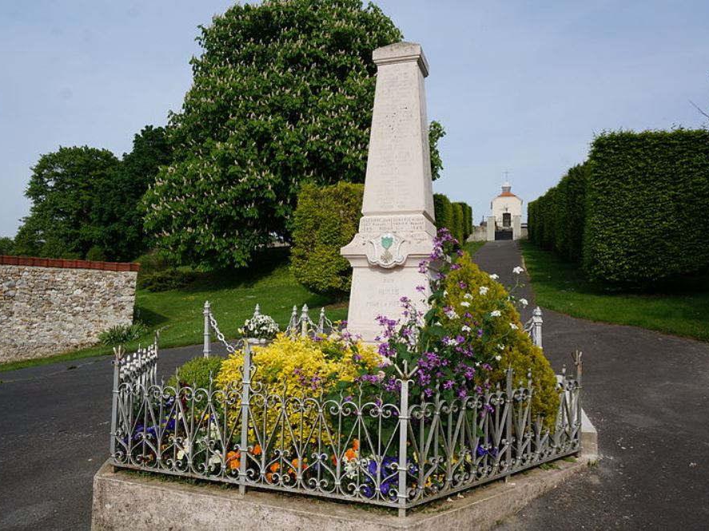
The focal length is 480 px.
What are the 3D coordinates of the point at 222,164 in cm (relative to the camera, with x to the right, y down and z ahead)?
(-500, -385, 1805)

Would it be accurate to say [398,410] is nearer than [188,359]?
Yes

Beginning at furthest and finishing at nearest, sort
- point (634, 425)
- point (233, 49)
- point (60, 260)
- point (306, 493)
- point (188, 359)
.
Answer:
point (233, 49), point (60, 260), point (188, 359), point (634, 425), point (306, 493)

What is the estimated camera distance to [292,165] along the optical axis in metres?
18.4

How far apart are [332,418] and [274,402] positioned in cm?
49

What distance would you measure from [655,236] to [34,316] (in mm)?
17232

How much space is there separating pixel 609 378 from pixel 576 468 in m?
4.04

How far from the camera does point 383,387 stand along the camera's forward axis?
3.75 meters

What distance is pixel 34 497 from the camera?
166 inches

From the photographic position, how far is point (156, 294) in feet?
79.5

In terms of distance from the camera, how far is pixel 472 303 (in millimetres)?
4344

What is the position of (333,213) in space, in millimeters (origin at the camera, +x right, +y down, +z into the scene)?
(-679, -1691, 15526)

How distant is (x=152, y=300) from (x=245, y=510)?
2018 centimetres

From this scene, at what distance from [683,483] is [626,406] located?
2.33 metres

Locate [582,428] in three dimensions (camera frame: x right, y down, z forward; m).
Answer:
(2.29, 1.64, 4.81)

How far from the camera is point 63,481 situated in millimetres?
4495

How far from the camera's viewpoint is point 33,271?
525 inches

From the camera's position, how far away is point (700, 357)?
8.67 meters

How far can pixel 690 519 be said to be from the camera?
3694 millimetres

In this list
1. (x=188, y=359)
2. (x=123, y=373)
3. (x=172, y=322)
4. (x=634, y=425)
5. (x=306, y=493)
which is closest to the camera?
(x=306, y=493)

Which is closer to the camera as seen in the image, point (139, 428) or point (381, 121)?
point (139, 428)

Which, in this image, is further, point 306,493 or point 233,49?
point 233,49

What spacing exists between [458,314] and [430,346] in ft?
1.64
